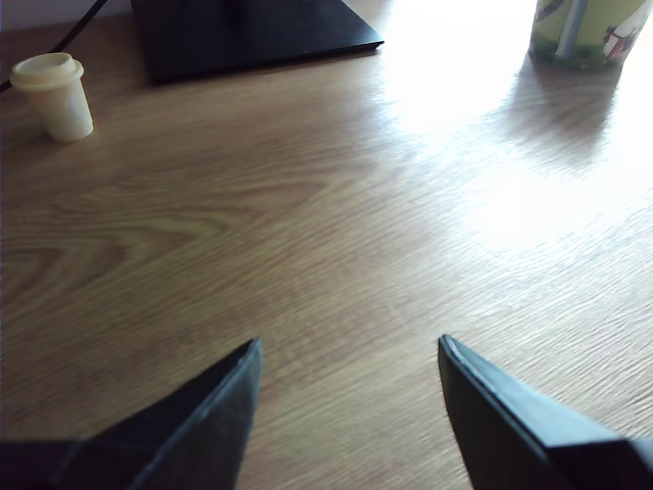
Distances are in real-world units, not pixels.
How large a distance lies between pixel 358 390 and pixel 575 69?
0.30 m

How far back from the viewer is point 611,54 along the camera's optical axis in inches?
12.83

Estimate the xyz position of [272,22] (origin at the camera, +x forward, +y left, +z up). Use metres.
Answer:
(0.394, 0.044, 0.188)

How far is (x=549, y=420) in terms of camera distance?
3.31 inches

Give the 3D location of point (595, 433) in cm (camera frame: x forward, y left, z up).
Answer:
(7.9, -4.6, -3.2)

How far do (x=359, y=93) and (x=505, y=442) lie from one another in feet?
0.89

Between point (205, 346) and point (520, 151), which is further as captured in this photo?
point (520, 151)

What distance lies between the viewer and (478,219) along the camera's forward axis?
8.85 inches

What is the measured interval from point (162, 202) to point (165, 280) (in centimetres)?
5.5

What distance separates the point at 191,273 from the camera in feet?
0.67

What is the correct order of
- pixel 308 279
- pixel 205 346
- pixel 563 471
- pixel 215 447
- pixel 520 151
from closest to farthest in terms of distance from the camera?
pixel 563 471 < pixel 215 447 < pixel 205 346 < pixel 308 279 < pixel 520 151

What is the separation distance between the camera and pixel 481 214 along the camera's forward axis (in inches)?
8.97

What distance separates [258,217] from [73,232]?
0.287ft

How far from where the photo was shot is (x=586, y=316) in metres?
0.18

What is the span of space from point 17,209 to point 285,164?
0.451 feet

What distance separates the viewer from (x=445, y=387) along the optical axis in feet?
0.40

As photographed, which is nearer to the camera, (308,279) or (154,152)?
(308,279)

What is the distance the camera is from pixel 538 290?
0.19m

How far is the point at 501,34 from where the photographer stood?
0.39m

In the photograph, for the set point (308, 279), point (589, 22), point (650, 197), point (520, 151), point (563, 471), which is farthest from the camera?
point (589, 22)

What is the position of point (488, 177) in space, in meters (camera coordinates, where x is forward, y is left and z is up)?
(0.249, -0.087, 0.037)

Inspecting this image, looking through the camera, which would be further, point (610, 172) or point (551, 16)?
point (551, 16)

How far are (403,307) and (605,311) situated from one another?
79 millimetres
